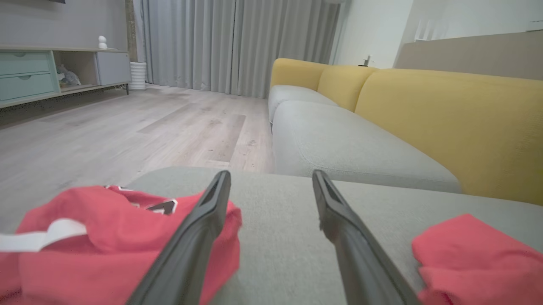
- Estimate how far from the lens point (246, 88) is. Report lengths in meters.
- The depth of point (246, 88) is 3.55 m.
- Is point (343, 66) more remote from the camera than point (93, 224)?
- Yep
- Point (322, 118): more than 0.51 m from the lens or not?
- Yep
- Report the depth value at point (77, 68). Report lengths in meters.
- Looking through the camera, point (77, 68) is about 1.92 m away.
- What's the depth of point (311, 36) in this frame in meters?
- Judging by eye, point (311, 36) is 3.26 m from the camera.
